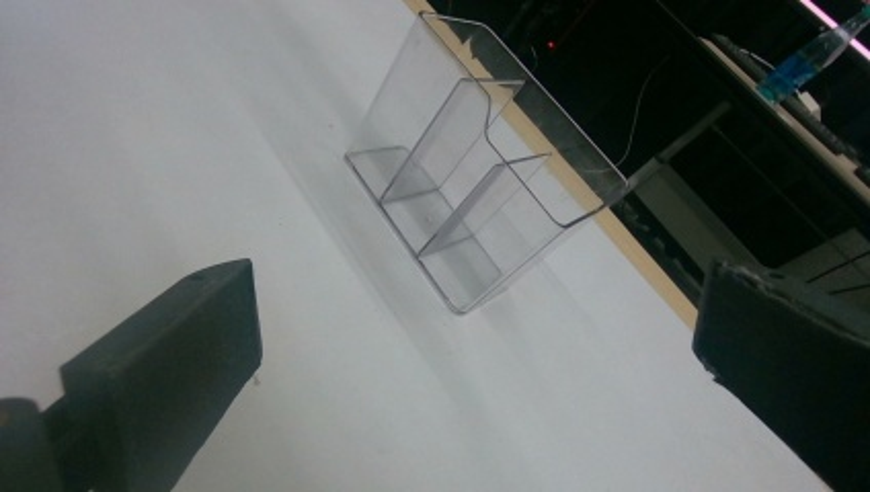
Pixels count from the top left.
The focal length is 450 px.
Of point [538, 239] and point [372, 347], point [372, 347] is lower.
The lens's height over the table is 18 centimetres.
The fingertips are 11 centimetres off the table.
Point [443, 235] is 3 centimetres above the table.
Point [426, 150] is 5 centimetres above the table.
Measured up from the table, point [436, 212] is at 3 centimetres.
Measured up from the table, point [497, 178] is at 8 centimetres.
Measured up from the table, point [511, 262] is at 5 centimetres.
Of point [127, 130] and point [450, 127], point [127, 130] is lower.
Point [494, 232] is 6 centimetres above the table.
